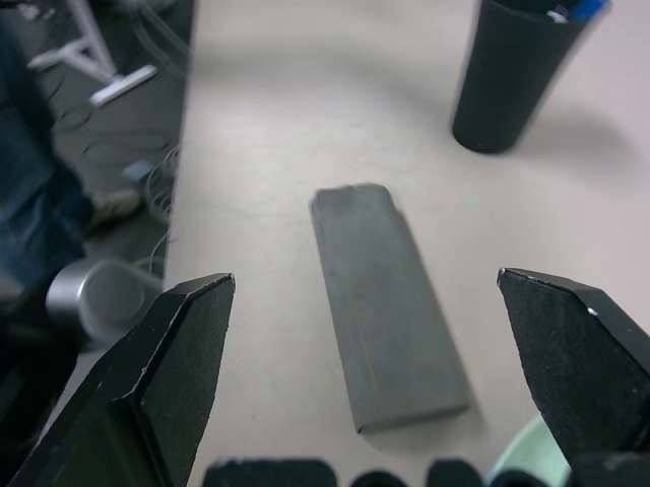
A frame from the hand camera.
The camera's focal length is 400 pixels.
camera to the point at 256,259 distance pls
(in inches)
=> 9.9in
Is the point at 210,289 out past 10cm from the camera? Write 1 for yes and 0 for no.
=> 0
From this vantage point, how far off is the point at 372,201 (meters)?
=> 0.274m
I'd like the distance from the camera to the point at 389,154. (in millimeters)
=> 311mm
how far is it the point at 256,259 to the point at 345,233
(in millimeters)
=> 59mm
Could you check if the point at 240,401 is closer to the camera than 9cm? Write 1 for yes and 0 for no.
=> 0
